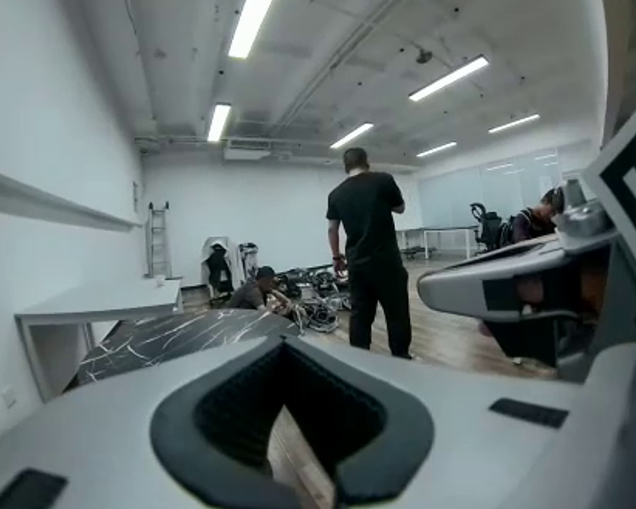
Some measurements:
- the surface at (x=270, y=150) camera range (metres): 4.6
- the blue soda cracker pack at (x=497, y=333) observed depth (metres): Blue soda cracker pack not visible.
- d(the surface at (x=109, y=140), the surface at (x=319, y=327)) (metres): 3.2
